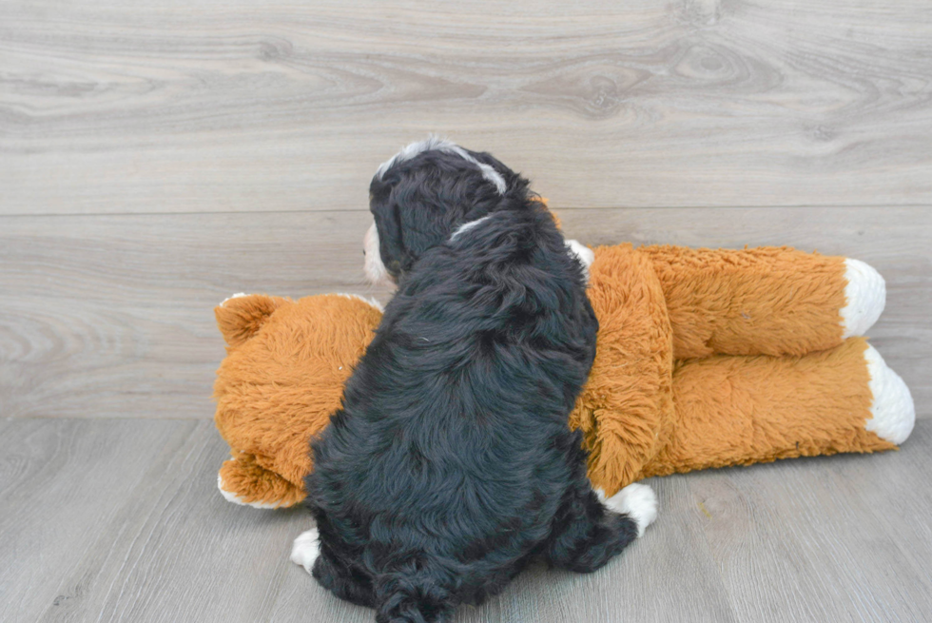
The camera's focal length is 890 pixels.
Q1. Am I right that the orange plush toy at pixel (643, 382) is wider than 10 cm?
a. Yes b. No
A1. a

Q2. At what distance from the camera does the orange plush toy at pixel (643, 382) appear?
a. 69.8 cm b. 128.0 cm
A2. a

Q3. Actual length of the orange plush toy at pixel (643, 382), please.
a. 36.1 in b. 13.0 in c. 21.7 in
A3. c

